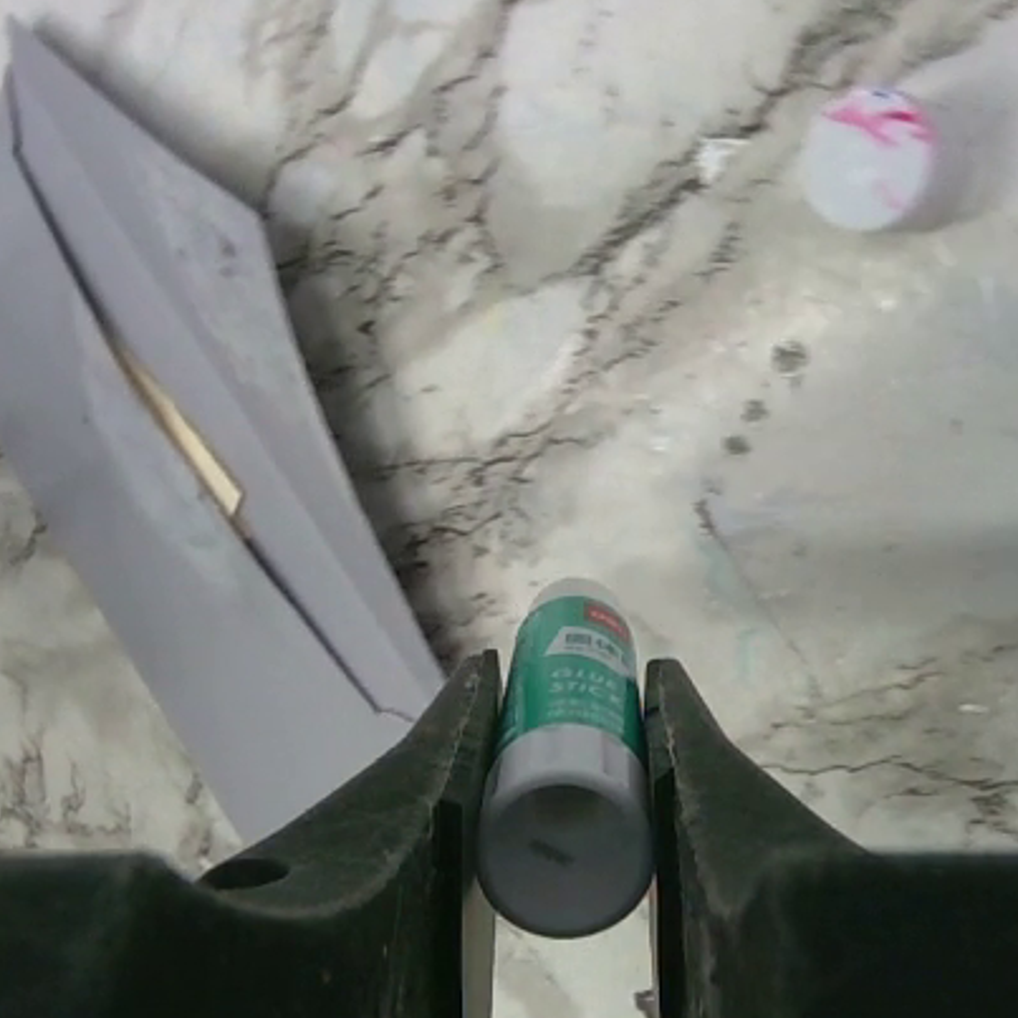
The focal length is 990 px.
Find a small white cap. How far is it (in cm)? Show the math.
Position in the image: (867, 155)
Edge pixels: (868, 89), (868, 228)
Size in the image = 228 - 89 = 139 px
Actual size ≈ 1.9 cm
Distance = focal length × actual size / size in the image = 990 × 1.9 / 139 = 13.5 cm
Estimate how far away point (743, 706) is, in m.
0.20
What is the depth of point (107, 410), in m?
0.29
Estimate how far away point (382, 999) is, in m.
0.07
